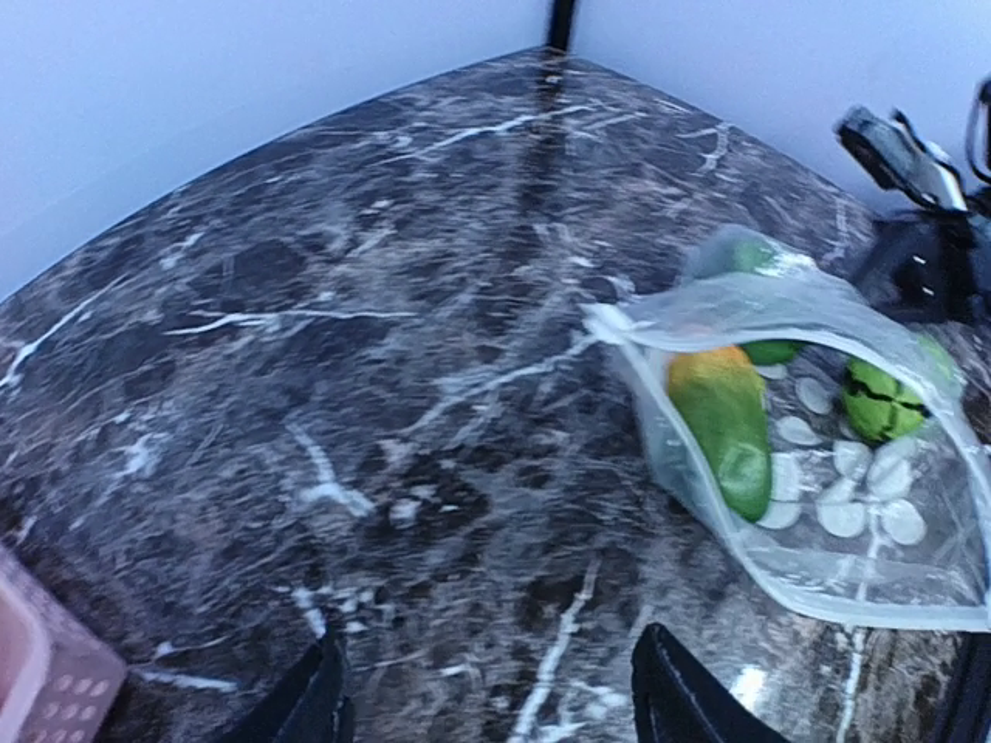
1. Would taping a card over the left half of the image leave the pink basket at (73, 703) mostly uncovered?
No.
2. Cutting the print down the middle and keeping only the left piece, would you still have most of the pink basket at (73, 703)?
Yes.
